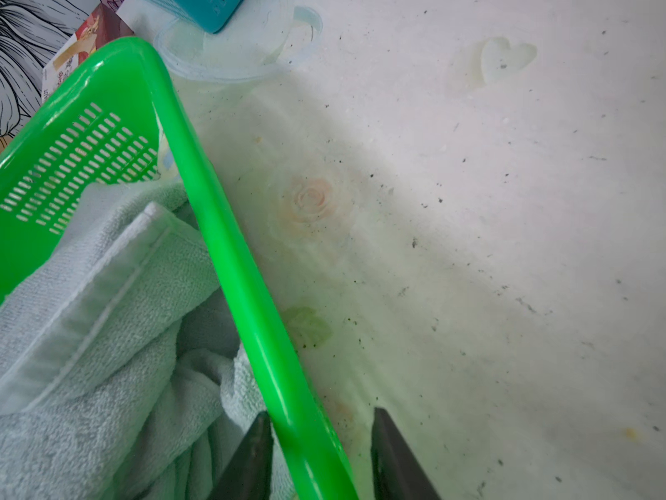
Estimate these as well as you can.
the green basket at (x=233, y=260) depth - 10.8 cm
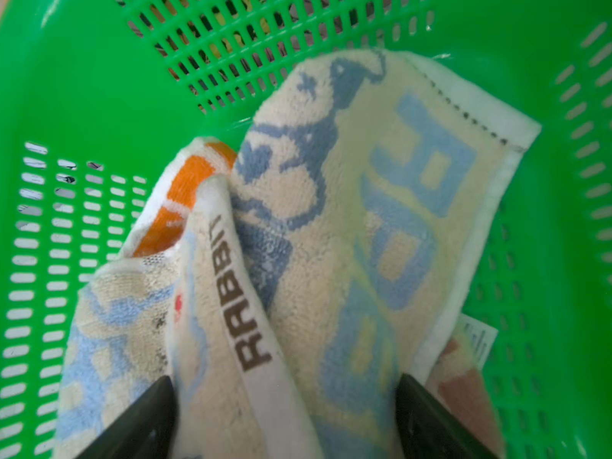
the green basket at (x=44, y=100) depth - 11.4 cm
